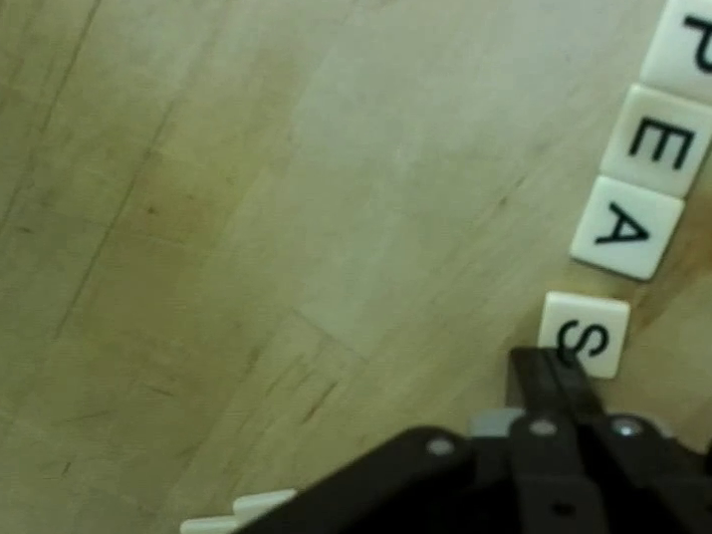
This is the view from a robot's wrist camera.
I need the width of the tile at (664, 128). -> 19 millimetres
